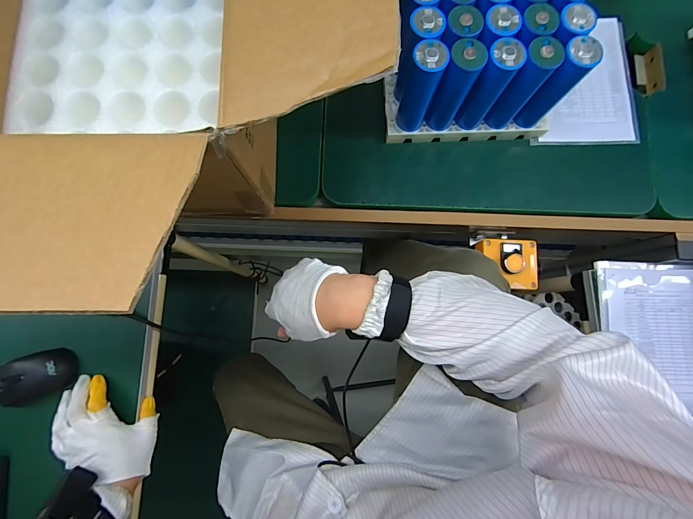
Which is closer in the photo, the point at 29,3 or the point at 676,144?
the point at 29,3

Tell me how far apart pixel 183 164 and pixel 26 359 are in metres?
0.48

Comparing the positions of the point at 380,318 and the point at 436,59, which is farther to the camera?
the point at 436,59

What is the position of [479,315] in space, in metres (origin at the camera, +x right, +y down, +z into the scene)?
(0.136, 0.057, 0.341)

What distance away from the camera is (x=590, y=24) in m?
0.38

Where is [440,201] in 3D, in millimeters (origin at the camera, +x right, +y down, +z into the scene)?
(142, -87, 503)

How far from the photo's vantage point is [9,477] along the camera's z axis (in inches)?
19.34

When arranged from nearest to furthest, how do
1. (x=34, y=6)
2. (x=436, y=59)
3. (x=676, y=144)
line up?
(x=436, y=59), (x=34, y=6), (x=676, y=144)

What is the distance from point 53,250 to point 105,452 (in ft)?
1.27

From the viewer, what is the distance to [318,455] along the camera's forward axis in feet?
1.70

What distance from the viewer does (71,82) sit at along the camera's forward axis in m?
0.39

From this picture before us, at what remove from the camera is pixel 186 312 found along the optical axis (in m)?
1.08

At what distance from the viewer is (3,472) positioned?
493 millimetres

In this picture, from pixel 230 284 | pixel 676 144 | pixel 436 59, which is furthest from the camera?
pixel 230 284

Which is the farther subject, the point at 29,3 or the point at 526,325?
the point at 29,3

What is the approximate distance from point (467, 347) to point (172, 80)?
1.455ft

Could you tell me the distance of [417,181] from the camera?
51.0cm

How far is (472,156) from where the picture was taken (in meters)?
0.53

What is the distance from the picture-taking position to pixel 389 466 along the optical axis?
43.5cm

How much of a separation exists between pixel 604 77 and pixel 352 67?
0.53m

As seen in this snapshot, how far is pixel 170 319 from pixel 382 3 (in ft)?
3.46

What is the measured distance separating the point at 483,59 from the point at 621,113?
323 mm

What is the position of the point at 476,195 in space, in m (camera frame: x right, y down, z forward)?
(0.200, -0.099, 0.511)
